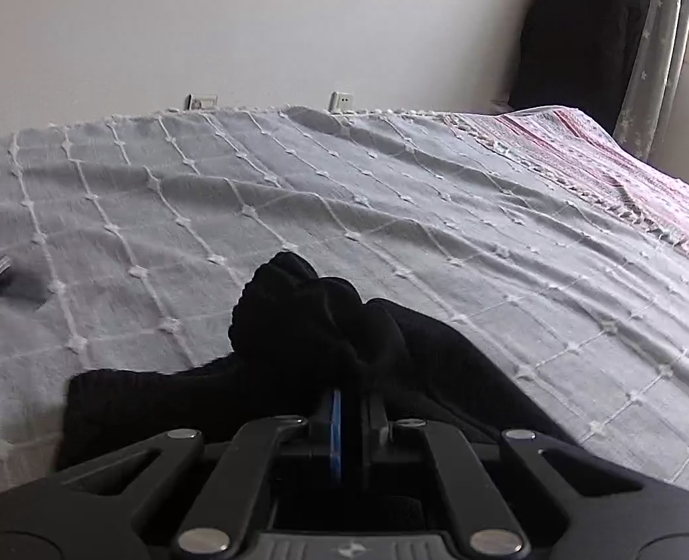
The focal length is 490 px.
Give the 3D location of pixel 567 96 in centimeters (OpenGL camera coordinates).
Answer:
(92.9, 77.1, -183.8)

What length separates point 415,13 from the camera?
146.4 centimetres

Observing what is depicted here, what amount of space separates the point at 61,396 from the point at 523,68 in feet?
7.002

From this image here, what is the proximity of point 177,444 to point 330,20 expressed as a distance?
1469 mm

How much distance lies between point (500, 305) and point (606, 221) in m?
0.398

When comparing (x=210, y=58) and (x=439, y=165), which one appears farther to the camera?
(x=210, y=58)

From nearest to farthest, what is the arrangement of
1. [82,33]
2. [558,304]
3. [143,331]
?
[143,331] < [558,304] < [82,33]

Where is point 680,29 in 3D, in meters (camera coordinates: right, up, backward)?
(1.398, 1.052, -1.530)

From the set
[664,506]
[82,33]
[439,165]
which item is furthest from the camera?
[82,33]

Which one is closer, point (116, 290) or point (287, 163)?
point (116, 290)

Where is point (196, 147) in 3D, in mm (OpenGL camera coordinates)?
(-202, 181, -645)

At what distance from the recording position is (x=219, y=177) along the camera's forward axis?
1.876 ft

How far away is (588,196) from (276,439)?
0.869 meters

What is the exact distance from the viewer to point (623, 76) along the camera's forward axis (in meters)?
1.703

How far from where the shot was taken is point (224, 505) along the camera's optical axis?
64mm

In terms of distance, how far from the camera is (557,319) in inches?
17.93

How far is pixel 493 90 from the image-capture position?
1.876 metres

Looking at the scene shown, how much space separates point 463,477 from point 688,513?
37 mm

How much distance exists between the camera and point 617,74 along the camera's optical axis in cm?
169.0

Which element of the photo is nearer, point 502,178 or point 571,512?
point 571,512

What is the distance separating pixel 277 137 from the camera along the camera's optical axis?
0.724 m

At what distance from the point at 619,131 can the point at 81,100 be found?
1.956 metres

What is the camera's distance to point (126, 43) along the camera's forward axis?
1.035m
